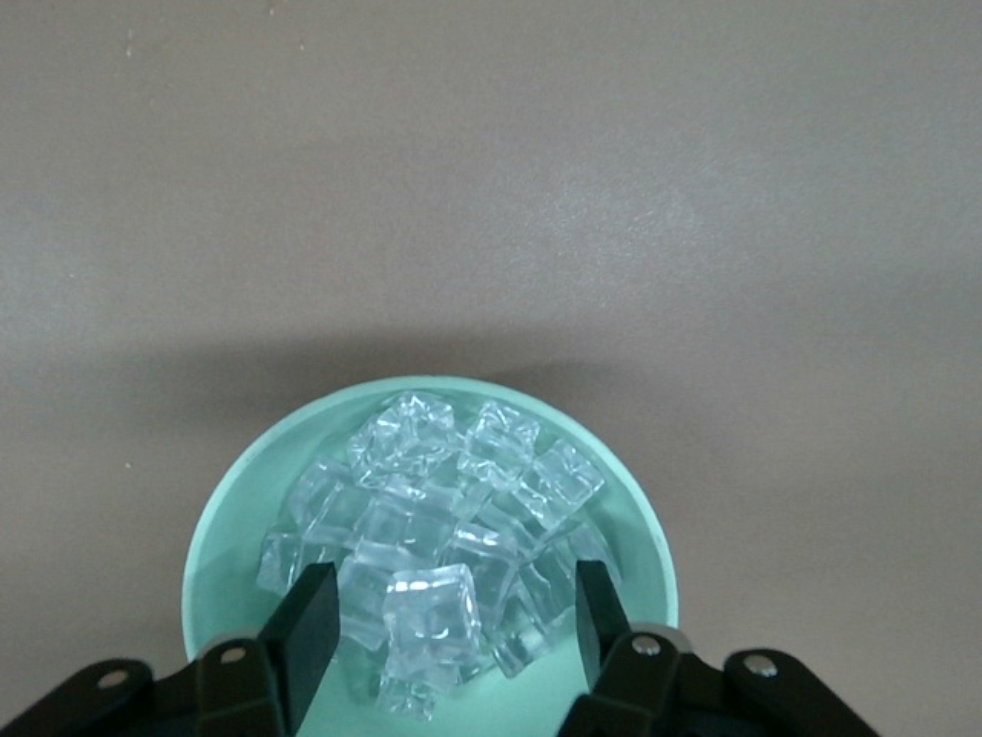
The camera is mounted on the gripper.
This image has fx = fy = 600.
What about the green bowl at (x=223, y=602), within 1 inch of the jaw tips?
no
